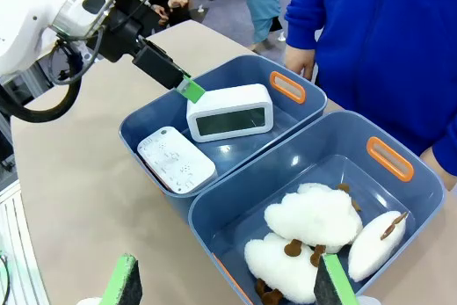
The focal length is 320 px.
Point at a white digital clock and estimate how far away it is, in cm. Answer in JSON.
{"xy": [235, 112], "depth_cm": 47.9}
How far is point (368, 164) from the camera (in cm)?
43.2
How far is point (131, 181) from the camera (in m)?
0.523
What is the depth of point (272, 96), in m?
0.551
